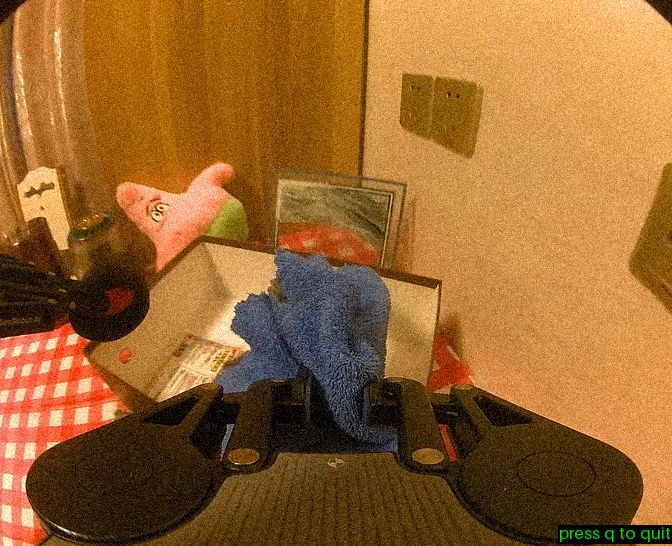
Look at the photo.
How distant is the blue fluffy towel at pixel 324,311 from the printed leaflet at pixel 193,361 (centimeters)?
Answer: 33.4 cm
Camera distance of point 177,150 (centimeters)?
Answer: 46.3 cm
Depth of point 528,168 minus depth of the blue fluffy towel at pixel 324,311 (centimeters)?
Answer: 11.2 cm
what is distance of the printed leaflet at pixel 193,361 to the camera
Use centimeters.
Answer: 39.1 cm
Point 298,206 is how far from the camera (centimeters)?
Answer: 48.3 cm
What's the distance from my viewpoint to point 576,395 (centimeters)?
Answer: 22.0 cm
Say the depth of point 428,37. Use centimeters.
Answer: 30.3 cm
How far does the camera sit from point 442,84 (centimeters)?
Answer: 31.0 cm
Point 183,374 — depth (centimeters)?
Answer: 37.3 cm
